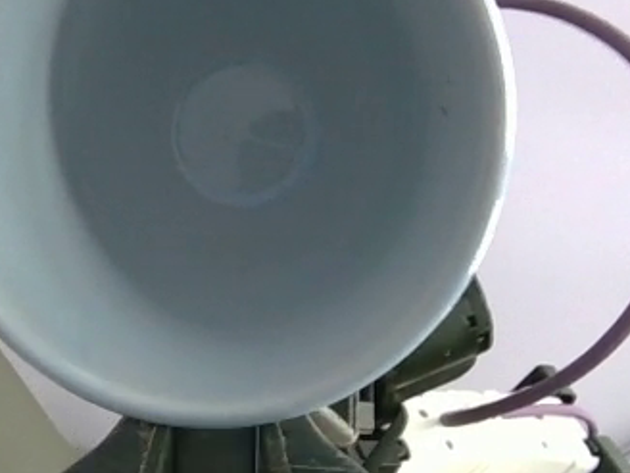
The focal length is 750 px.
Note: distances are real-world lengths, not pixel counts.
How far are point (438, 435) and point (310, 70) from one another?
1.082ft

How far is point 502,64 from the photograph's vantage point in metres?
0.102

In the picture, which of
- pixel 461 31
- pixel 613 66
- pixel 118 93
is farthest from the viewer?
pixel 613 66

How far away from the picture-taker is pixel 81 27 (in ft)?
0.407

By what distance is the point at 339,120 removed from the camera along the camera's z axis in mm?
135

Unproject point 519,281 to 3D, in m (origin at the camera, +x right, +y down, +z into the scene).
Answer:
(0.212, 0.049, 0.821)

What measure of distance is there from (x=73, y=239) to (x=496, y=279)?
0.732 m

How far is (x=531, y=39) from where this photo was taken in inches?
30.61

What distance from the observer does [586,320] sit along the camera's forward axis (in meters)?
0.835

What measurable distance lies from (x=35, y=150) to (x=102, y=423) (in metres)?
0.727

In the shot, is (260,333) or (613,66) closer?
(260,333)

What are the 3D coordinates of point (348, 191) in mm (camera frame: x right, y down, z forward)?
(5, -8, 132)

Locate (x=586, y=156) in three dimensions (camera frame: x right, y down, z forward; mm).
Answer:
(269, -78, 803)

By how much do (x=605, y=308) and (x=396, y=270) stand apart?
77.9cm

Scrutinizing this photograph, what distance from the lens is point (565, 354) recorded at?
0.840 metres

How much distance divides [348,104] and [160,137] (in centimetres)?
3.5

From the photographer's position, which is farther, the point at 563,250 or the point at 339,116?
the point at 563,250

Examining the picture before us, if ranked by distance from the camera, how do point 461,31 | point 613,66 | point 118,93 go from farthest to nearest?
point 613,66, point 118,93, point 461,31

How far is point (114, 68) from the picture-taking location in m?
0.131

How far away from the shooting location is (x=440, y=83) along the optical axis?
114 mm

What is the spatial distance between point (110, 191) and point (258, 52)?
0.036 meters

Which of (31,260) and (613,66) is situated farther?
(613,66)

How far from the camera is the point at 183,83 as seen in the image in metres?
0.139
